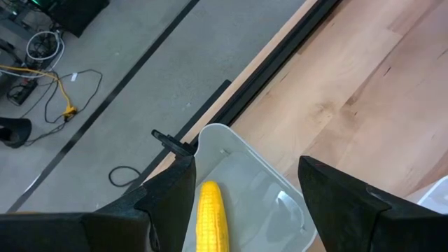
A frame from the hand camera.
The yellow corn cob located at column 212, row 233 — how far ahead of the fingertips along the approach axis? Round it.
9 centimetres
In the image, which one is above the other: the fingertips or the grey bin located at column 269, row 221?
The fingertips
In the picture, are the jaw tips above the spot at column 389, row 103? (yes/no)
No
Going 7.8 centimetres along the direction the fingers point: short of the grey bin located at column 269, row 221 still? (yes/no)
Yes
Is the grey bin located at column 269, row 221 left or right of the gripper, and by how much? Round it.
Right 4 centimetres
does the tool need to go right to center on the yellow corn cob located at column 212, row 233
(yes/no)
No
